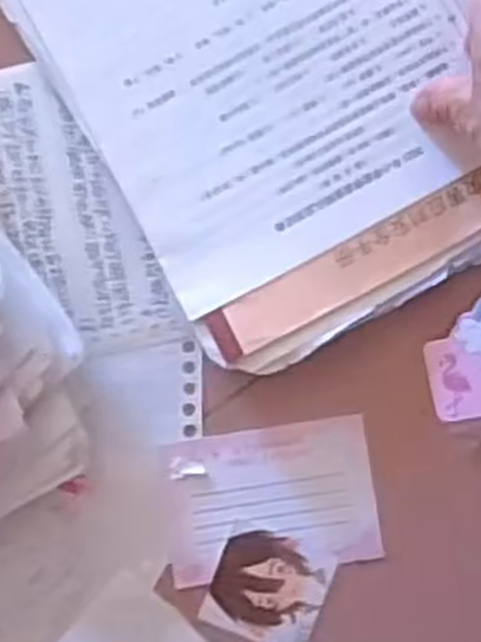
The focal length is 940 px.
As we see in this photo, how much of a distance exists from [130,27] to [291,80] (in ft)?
0.258

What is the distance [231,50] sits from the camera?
423 millimetres

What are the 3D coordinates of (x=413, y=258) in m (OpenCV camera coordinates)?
(0.077, -0.028, 0.414)

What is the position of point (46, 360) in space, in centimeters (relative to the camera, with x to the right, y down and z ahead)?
(-8.3, 1.6, 42.1)

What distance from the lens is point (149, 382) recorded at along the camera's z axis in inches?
17.48

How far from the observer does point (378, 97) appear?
1.369 ft

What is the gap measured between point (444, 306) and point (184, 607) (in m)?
0.179

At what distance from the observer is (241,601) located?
0.443 meters

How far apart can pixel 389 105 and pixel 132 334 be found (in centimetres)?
15.8

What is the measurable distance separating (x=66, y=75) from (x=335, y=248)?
0.147 meters

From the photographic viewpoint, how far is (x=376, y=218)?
1.366 feet

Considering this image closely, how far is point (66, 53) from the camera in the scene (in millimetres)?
430

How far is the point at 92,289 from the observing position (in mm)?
446

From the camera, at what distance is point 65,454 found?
1.393 ft

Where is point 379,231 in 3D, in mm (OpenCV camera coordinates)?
(63, -40, 416)

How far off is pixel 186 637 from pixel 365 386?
5.42 inches

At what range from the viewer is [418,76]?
1.358 ft
